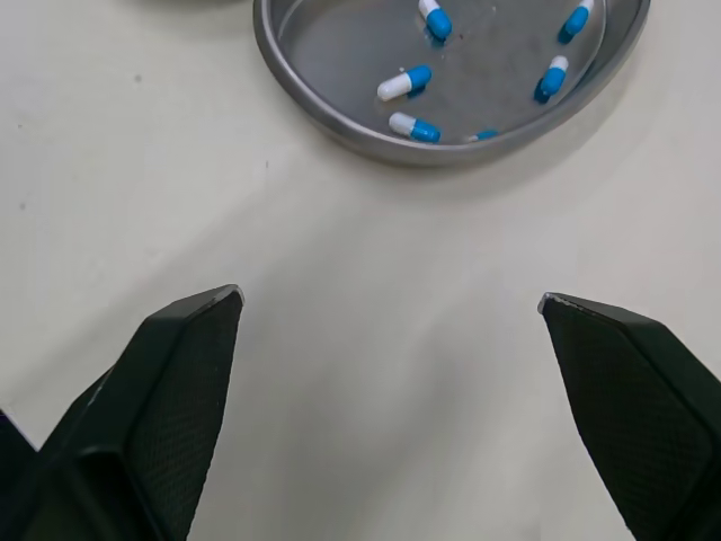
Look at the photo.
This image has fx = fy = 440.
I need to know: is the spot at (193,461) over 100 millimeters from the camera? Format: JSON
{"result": false}
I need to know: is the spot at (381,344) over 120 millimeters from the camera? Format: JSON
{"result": true}
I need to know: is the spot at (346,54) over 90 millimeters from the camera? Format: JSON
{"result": true}
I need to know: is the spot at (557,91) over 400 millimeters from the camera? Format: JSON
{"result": false}
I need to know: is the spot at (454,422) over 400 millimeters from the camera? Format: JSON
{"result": false}
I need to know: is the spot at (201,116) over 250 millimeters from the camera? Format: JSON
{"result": false}
